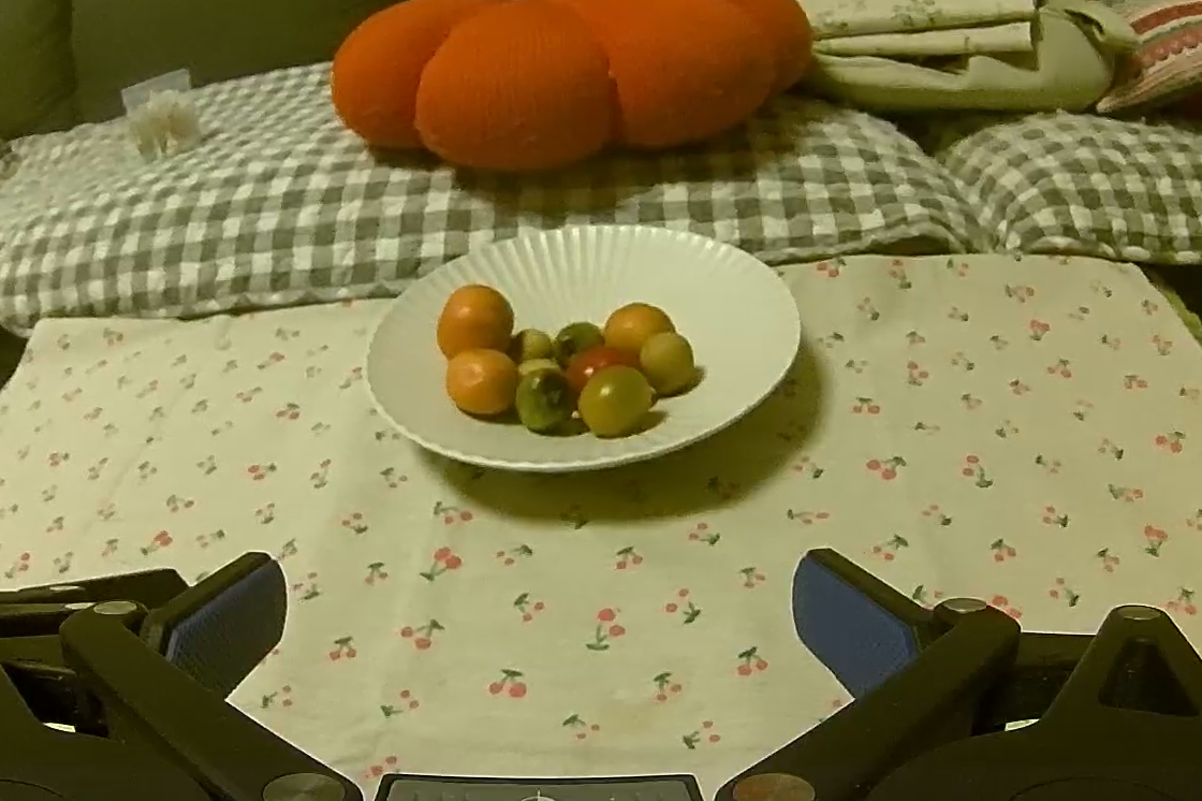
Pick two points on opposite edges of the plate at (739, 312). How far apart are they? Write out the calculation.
Actual span ≈ 20.6 cm
Edges: (364, 371), (800, 325)
Span in pixels = √((800 - 364)² + (371 - 325)²) = 438 px
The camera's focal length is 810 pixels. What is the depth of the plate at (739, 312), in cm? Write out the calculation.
Distance from the camera = focal length · actual span / span in pixels = 810 · 20.6 / 438 = 38.1 cm
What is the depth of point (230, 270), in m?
0.52
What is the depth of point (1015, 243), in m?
0.44
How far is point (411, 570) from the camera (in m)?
0.32
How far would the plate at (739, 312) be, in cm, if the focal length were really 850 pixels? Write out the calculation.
Distance from the camera = focal length · actual span / span in pixels = 850 · 20.6 / 438 = 40.0 cm
